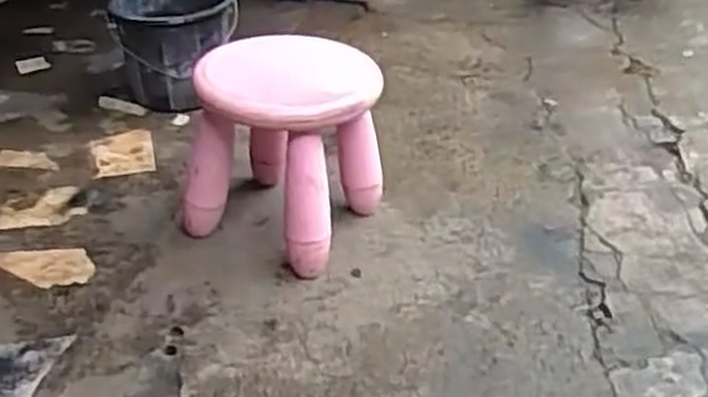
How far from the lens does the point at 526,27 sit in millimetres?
2244

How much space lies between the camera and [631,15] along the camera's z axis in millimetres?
2288

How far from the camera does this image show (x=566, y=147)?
1686 mm

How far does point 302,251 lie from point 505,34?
1.187 m

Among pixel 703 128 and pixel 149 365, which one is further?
pixel 703 128

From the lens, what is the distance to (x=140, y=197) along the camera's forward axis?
145.0 centimetres

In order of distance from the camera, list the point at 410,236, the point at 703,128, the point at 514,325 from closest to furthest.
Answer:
the point at 514,325, the point at 410,236, the point at 703,128

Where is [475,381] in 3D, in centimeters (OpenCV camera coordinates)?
(16.1, 24.3, 112.5)

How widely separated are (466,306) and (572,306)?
0.160 m

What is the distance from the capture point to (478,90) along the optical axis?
188.8 cm

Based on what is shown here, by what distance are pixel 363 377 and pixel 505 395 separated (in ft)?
0.611

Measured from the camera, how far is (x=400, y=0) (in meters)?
2.368

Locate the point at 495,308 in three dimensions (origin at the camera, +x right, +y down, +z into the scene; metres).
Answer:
(0.209, 0.163, 1.252)

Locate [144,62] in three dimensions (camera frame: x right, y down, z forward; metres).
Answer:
(-0.432, -0.280, 1.654)

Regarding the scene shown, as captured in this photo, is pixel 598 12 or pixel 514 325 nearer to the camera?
pixel 514 325

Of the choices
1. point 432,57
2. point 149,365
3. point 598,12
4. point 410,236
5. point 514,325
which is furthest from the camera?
point 598,12

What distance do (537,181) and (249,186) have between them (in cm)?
54.0

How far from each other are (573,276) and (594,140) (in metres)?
0.478

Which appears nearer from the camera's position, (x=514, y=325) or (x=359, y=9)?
(x=514, y=325)

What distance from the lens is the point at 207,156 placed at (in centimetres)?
132.0

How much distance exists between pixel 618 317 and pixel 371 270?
368mm

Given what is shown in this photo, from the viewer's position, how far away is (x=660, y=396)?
1.136 m

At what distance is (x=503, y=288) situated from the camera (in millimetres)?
1297
